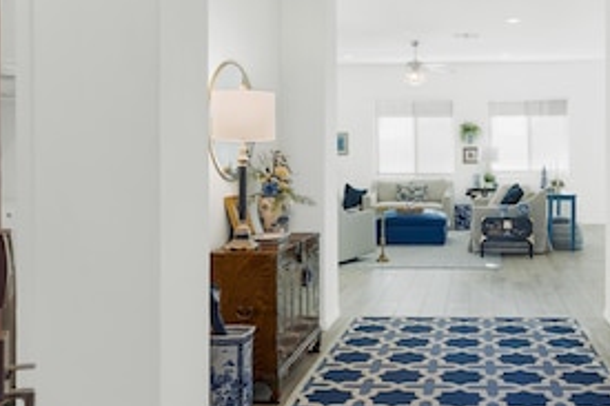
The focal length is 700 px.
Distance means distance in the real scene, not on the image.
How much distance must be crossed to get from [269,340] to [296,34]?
227cm

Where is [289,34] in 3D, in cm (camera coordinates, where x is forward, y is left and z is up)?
(492, 8, 118)

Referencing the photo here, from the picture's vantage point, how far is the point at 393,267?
7.61m

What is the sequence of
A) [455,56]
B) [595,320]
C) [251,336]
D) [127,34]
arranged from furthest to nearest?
[455,56] > [595,320] > [251,336] > [127,34]

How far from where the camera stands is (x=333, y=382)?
3.86 m

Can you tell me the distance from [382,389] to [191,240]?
143 centimetres

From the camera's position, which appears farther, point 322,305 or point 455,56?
point 455,56

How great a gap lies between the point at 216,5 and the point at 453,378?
2408 mm

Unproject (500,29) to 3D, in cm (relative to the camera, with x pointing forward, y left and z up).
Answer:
(847, -248, 221)

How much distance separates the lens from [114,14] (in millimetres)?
2630

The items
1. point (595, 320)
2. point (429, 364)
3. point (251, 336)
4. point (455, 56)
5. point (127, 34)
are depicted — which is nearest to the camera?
point (127, 34)

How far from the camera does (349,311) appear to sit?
5.57 meters

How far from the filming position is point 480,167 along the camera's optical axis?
11.3m

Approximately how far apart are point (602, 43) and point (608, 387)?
710 cm

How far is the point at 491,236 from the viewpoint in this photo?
8303 millimetres

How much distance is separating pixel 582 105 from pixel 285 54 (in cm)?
744

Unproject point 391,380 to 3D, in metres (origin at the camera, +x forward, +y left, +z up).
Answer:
(3.84, -0.49, -0.96)

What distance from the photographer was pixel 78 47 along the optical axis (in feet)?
8.78

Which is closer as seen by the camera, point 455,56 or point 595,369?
point 595,369

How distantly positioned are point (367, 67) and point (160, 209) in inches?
374

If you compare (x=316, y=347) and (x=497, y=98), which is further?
(x=497, y=98)

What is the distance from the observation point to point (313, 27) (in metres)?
4.87

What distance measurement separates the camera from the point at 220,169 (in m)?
4.04
